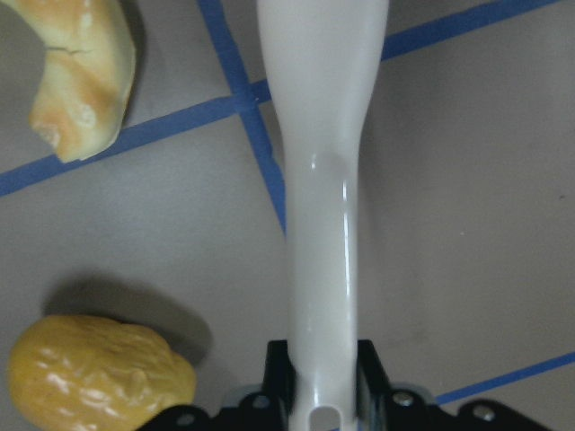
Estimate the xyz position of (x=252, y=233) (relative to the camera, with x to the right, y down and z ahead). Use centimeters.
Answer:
(-1.9, 0.9, 22.3)

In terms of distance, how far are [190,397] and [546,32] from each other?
257 mm

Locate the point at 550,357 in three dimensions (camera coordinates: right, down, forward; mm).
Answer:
(181, 97, 286)

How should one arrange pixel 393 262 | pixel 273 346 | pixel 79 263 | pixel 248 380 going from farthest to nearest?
pixel 248 380
pixel 393 262
pixel 79 263
pixel 273 346

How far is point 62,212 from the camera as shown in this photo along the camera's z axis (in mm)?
208

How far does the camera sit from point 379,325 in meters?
0.258

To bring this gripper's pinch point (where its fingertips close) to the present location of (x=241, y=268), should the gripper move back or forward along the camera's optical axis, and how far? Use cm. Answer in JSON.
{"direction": "forward", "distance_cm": 7.1}

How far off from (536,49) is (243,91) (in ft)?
0.465

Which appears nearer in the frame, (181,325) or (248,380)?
(181,325)

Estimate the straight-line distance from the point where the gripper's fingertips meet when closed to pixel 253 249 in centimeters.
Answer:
8.4

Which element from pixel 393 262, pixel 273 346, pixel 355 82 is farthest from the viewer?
pixel 393 262

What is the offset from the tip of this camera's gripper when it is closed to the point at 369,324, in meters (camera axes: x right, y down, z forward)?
(0.038, 0.009, 0.097)

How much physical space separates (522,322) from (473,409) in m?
0.195

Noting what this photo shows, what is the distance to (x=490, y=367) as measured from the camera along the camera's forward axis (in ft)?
0.931

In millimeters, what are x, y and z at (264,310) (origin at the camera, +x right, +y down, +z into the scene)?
(-14, 55, 245)

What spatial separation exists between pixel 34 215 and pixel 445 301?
234 mm

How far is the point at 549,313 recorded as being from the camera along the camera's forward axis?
270 mm

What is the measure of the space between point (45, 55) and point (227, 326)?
0.544ft

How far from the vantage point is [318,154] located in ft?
0.396

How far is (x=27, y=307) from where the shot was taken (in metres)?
0.228

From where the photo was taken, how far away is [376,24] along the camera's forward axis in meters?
0.117

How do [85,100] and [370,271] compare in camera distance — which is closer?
[85,100]

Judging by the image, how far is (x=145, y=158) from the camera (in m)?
0.201

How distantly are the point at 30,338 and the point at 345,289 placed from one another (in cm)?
16.4

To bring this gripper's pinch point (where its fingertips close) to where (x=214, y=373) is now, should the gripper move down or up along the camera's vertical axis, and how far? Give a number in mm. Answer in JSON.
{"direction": "down", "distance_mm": 41}

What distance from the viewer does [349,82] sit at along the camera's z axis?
0.117m
